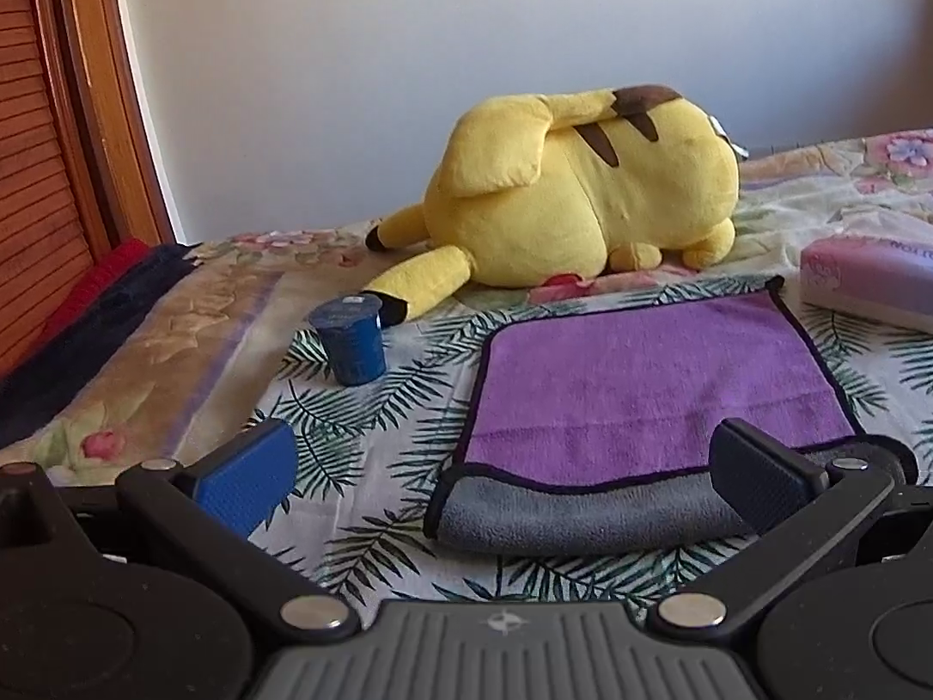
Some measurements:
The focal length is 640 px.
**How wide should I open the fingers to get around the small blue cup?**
~2.3 inches

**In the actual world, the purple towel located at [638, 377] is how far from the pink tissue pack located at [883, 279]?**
~9.7 inches

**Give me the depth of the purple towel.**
~20.0 inches

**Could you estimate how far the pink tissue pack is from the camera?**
~19.9 inches

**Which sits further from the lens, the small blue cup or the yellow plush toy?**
The yellow plush toy

